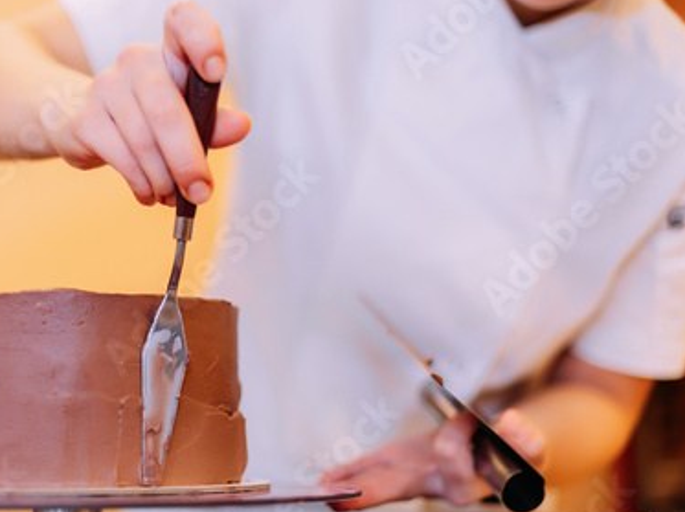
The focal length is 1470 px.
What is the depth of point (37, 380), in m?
0.781
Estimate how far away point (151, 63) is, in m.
0.832
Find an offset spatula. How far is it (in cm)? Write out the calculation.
Pixel: (168, 318)
Edge pixels: (145, 483), (193, 68)
Apparent size = sqrt((193 - 145)^2 + (483 - 68)^2) = 418 px
Physical size ≈ 22.5 cm
Depth = focal length * physical size / apparent size = 1470 * 22.5 / 418 = 79.1 cm
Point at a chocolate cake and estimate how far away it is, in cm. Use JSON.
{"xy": [54, 393], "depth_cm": 77.9}
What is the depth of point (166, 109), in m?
0.815
